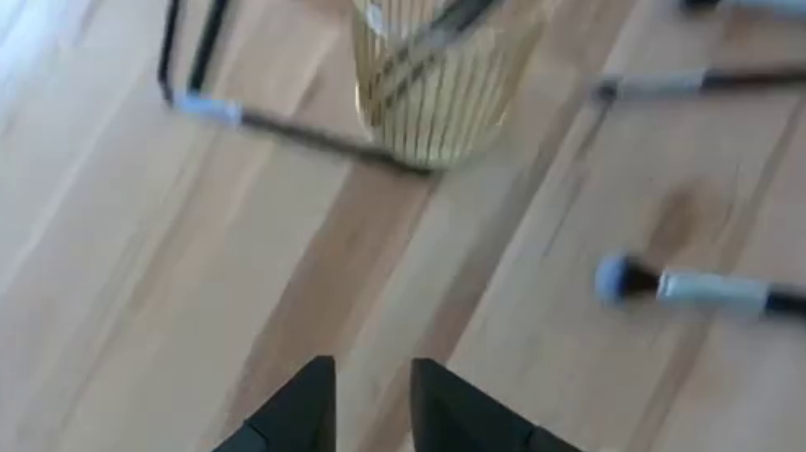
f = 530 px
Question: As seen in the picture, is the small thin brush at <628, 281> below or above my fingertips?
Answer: Above

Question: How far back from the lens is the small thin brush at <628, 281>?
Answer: Approximately 9.3 inches

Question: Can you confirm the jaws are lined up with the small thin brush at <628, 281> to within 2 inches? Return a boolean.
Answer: False

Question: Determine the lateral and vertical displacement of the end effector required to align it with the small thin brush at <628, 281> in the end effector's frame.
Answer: 4.8 inches to the right, then 0.8 inches down

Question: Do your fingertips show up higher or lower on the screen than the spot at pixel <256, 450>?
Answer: Higher

